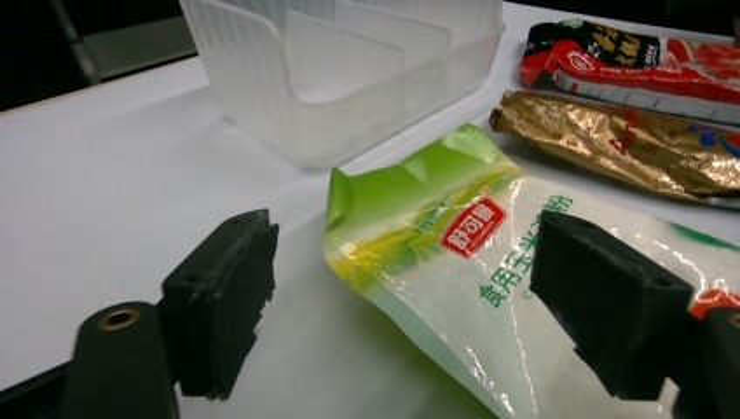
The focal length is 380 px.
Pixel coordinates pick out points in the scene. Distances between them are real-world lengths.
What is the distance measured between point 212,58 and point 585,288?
0.283 metres

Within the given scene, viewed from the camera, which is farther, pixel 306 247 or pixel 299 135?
pixel 299 135

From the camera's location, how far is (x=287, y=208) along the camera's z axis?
23.1 cm

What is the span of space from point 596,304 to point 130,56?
1819mm

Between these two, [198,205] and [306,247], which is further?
[198,205]

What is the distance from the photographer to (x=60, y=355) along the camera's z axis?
16.5 cm

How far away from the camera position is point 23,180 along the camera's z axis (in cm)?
25.6

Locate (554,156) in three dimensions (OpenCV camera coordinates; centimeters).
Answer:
(13.7, -4.0, 28.2)

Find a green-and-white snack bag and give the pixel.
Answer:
(454, 262)

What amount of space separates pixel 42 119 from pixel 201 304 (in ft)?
1.206

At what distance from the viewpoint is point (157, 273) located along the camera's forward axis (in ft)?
0.645

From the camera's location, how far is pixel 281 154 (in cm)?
27.3

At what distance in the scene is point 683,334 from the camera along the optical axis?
0.068 m

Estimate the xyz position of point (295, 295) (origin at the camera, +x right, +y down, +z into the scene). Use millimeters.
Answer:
(-36, 42, 185)

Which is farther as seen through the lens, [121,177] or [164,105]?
[164,105]

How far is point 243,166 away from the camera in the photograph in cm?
26.4

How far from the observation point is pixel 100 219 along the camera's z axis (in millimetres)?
226

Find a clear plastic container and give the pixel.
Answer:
(349, 79)

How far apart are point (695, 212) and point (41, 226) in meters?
0.392
